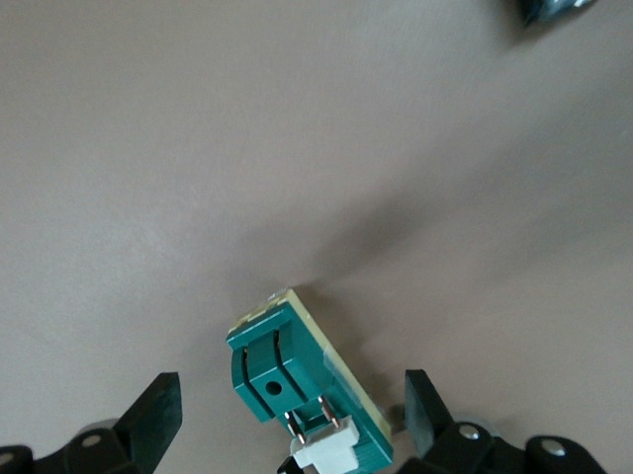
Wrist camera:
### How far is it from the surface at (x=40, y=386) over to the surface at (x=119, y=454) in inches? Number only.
9.5

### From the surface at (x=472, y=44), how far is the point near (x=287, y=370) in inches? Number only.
7.4

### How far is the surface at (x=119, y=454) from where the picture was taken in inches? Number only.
3.8

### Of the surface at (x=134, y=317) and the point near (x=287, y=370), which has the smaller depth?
point near (x=287, y=370)

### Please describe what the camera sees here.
A teal plastic part with a cream-coloured edge and a white piece attached sits near the bottom of the view, between two black gripper fingers. The background is a plain greyish surface with soft shadows. Part of a dark, shiny object shows at the top right corner.

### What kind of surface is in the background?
It is a plain, smooth, light greyish surface.

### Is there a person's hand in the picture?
No, there isn't.

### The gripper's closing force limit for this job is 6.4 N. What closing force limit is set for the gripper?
The closing force limit is 6.4 N.

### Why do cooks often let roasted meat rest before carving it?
Resting helps the meat keep more of its juices when it is cut.

